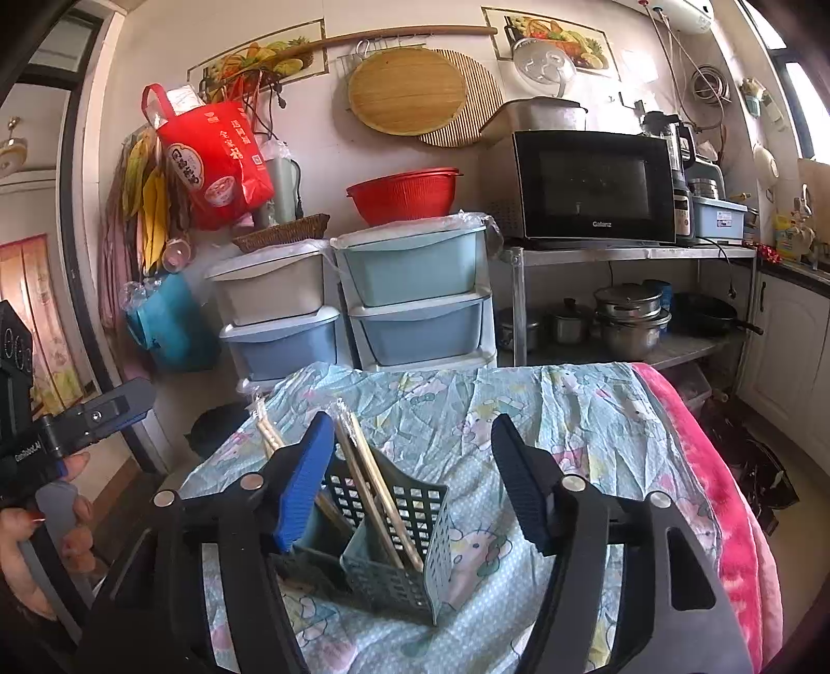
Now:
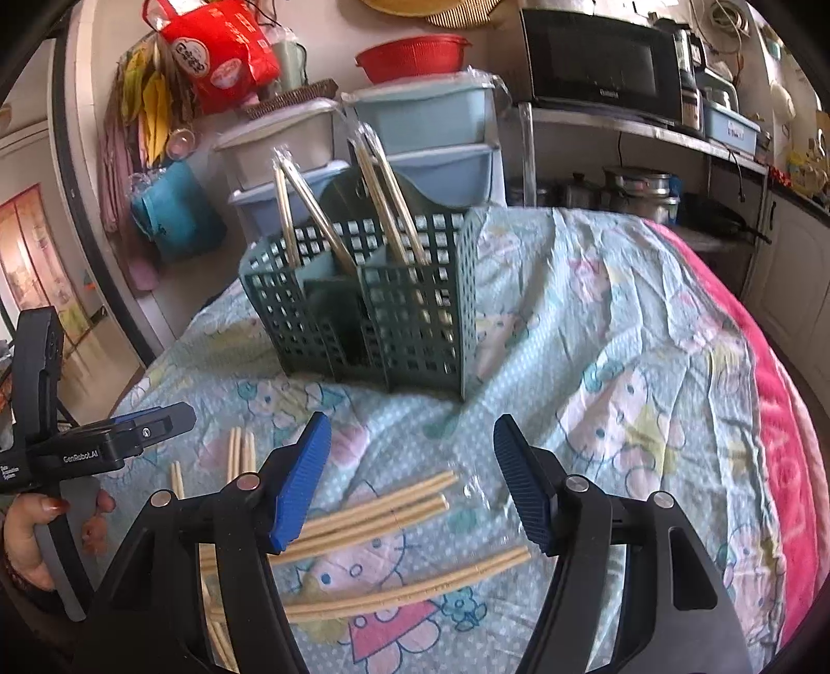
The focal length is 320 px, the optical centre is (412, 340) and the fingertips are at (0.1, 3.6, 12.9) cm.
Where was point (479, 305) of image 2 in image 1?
[457, 522]
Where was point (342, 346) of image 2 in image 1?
[330, 581]
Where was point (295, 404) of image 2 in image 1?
[292, 610]
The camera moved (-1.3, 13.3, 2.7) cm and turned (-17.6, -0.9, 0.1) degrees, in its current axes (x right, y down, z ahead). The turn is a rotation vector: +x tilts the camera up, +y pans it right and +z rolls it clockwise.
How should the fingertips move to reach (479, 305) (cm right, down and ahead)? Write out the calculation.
Match in image 1: (457, 522)
Lens distortion: too large to triangulate
Depth by eye: about 32.2 cm
Right of the camera: about 6.9 cm
Down from the camera: about -3.6 cm
From the fingertips = (right, down, depth) - fingertips = (6.9, -3.6, 32.2) - (0.1, 3.6, 12.9) = (6.8, -7.2, 19.3) cm
Between the fingers? no
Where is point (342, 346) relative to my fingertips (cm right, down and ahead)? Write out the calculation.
Match in image 1: (330, 581)
Lens distortion: too large to triangulate
Depth by eye: about 24.4 cm
Right of the camera = (x - centre x) * depth / focal length = (342 - 412) * 24.4 / 320 = -5.3 cm
Down from the camera = (y - centre y) * depth / focal length = (346 - 340) * 24.4 / 320 = 0.5 cm
From the fingertips = (right, down, depth) - fingertips = (-5.3, 0.5, 24.4) - (0.1, 3.6, 12.9) = (-5.4, -3.1, 11.5) cm
Between the fingers? no
